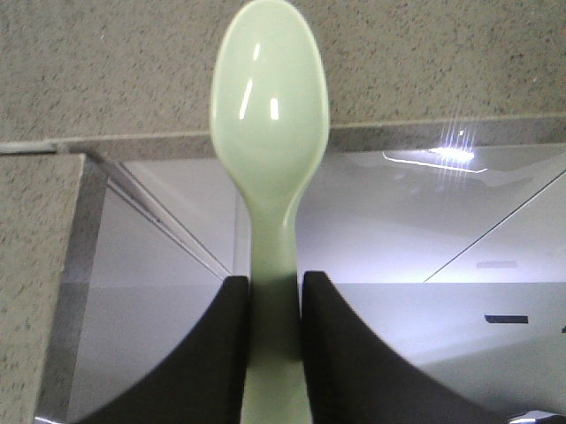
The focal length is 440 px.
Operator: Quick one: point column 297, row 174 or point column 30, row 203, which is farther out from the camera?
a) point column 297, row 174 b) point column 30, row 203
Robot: b
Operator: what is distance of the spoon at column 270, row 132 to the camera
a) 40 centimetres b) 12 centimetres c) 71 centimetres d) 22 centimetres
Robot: b
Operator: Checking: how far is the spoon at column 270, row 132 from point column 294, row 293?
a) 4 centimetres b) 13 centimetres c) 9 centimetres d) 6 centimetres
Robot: a
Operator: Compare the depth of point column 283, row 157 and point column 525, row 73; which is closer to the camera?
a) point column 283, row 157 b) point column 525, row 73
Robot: a
